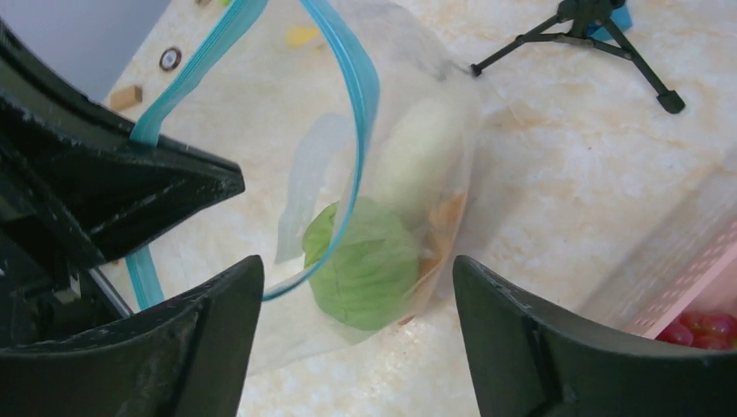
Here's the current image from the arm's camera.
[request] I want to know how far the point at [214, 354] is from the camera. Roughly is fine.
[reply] Depth: 0.10 metres.
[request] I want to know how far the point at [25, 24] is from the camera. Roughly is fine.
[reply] Depth: 0.53 metres.
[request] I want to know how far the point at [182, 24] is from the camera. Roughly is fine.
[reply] Depth: 0.57 metres.
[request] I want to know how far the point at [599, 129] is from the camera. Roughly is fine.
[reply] Depth: 0.35 metres.
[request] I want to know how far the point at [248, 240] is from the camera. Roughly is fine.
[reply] Depth: 0.45 metres.
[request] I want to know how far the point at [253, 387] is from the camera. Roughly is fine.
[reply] Depth: 0.41 metres.
